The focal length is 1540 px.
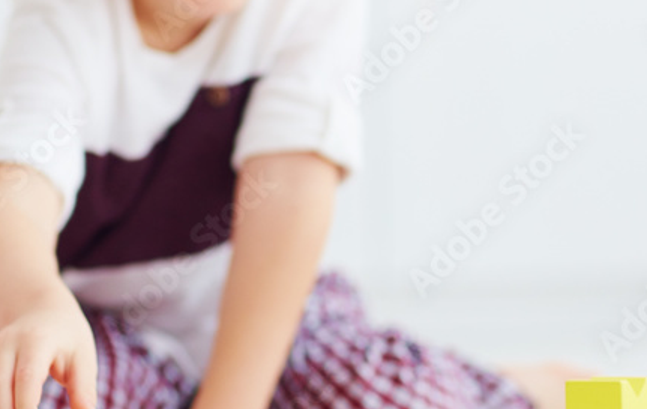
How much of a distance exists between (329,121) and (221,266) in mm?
210

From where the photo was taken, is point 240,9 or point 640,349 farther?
point 640,349

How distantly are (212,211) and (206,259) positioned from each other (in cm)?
5

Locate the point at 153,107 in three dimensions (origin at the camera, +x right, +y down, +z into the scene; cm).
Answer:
(-14, -8, 125)

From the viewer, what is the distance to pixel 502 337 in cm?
280

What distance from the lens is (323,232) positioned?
1.17 metres

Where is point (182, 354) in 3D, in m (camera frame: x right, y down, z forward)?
(-0.12, 0.13, 1.33)

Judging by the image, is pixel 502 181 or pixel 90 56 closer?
pixel 90 56

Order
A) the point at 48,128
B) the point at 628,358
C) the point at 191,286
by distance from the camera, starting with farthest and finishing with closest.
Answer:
the point at 628,358, the point at 191,286, the point at 48,128

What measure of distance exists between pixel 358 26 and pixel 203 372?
12.9 inches

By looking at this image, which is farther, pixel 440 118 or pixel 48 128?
pixel 440 118

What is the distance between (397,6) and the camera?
9.32 ft

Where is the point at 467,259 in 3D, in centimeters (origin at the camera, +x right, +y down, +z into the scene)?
(26, 10, 282)

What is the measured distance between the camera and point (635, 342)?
268cm

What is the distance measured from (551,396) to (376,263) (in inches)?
51.9

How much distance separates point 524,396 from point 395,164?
1.47 meters

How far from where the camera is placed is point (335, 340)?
1290mm

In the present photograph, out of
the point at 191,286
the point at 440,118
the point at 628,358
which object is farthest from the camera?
the point at 440,118

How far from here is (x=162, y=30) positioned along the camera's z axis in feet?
4.13

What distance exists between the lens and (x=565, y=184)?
9.22ft

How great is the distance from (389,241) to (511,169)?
0.85 ft

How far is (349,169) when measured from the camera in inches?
47.6

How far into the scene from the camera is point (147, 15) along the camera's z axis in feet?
4.11
